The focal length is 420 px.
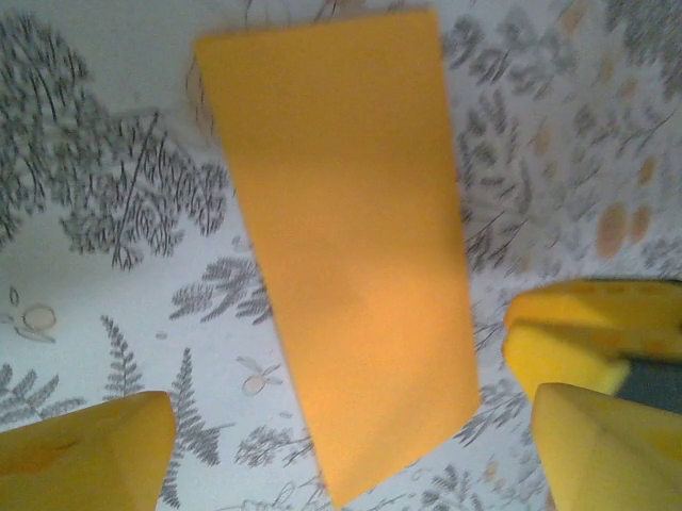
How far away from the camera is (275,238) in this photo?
0.150 m

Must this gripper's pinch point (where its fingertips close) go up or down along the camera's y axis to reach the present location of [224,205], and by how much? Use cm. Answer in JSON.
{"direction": "up", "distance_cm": 5.1}

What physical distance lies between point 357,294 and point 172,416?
95mm

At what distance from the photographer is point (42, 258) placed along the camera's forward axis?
114mm

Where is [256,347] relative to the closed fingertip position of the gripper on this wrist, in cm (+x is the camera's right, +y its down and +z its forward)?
(-3.5, 0.0, 6.1)

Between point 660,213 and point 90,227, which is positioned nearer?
point 90,227

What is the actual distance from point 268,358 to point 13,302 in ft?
0.267

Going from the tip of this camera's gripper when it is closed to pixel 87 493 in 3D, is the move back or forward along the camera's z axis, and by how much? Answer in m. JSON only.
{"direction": "back", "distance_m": 0.029}

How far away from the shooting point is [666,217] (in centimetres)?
32.4

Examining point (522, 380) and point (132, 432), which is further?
point (522, 380)

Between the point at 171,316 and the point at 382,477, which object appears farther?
the point at 382,477

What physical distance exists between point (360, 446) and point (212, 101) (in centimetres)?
16.1

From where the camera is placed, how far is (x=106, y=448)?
2.71 inches

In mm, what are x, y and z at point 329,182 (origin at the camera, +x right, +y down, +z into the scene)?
(-6, -28, 157)

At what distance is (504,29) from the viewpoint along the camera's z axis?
0.621ft

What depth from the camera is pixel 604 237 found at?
10.99 inches

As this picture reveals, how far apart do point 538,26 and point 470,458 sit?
0.784 feet

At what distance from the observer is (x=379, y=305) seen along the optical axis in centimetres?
18.3

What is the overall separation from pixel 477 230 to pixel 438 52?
8.5 cm

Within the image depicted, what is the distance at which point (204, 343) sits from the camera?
144 mm

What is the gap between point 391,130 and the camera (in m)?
0.167

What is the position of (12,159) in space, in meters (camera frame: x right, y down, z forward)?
(-0.086, -0.025, 0.106)

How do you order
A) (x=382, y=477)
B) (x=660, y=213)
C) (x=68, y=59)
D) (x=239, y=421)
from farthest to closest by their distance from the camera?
(x=660, y=213) → (x=382, y=477) → (x=239, y=421) → (x=68, y=59)

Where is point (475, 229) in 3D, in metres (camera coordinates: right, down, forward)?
(0.065, -0.013, 0.207)

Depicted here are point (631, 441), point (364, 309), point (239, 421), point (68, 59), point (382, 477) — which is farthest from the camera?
point (382, 477)

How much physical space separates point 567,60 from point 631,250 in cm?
16.1

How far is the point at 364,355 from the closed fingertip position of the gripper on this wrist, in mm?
92
